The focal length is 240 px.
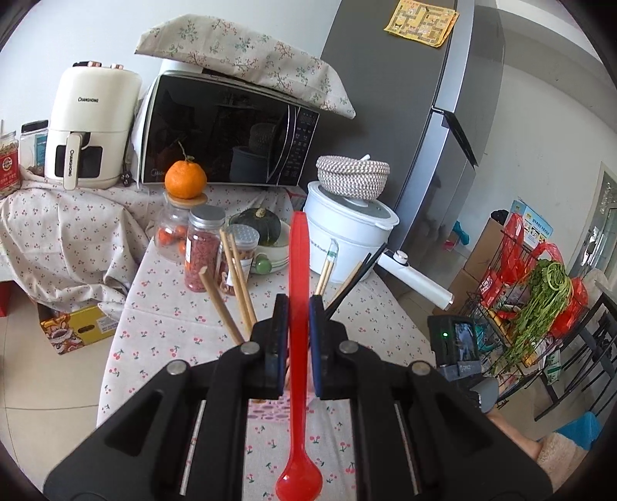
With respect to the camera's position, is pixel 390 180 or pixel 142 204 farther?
pixel 390 180

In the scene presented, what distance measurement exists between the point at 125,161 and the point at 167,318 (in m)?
0.418

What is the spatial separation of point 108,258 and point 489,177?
3.125 meters

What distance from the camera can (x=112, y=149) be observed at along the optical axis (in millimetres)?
389

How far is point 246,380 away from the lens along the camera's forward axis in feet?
0.222

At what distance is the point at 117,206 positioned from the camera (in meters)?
0.410

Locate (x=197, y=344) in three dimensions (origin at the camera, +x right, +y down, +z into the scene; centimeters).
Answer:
(-14.6, 14.9, 30.1)

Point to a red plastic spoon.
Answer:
(299,347)

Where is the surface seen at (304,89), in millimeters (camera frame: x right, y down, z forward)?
(15, -386, 511)

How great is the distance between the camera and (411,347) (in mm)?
417

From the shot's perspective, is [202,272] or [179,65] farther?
[179,65]

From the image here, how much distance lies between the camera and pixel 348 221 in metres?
0.470

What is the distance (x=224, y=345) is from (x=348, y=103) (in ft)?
2.129

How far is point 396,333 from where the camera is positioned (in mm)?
448

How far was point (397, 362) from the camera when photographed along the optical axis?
0.374 metres

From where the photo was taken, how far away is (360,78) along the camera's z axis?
2.205 feet

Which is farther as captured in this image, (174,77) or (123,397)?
(174,77)

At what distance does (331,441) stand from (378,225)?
39.2 cm
